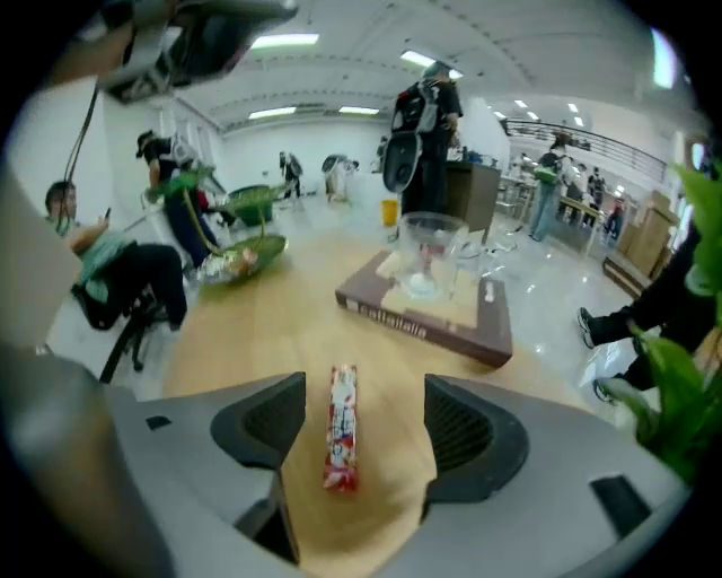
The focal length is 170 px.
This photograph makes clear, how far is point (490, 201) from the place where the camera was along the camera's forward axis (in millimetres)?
1165

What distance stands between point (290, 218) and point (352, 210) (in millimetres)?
1106

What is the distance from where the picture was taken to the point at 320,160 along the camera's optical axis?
4.735m

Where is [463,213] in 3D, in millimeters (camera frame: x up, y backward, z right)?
(601, -1156, 776)

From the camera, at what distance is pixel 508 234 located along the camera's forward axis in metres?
1.874

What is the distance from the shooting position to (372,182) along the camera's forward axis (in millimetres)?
2909

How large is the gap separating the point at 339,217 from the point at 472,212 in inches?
74.84

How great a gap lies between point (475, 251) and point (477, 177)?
2.170ft

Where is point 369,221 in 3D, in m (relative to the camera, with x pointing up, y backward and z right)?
(0.945, -2.235, 0.081)

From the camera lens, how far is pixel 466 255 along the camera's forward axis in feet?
4.428

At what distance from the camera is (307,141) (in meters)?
4.203

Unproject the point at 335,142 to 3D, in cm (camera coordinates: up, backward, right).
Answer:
(485.0, -451.9, -91.2)

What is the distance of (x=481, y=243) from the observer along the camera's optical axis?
150.0 cm

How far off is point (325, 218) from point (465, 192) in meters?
2.011

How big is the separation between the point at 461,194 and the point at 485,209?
307 millimetres

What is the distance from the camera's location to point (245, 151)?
12.086 feet

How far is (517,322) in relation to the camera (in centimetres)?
76.5
